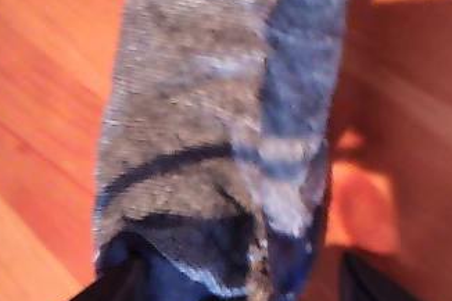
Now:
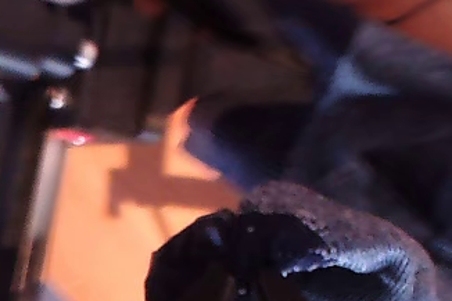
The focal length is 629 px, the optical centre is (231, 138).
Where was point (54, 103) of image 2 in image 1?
out of view
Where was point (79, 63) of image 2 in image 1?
out of view
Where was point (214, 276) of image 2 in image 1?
on the gripper
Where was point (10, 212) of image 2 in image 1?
out of view
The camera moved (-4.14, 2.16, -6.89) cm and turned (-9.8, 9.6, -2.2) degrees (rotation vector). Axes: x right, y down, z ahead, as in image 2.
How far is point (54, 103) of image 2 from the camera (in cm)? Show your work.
Match in image 1: out of view, so can't triangulate
Depth by eye ≈ 13.3 cm
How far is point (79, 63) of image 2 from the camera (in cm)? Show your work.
Match in image 1: out of view, so can't triangulate
Depth by eye ≈ 12.8 cm
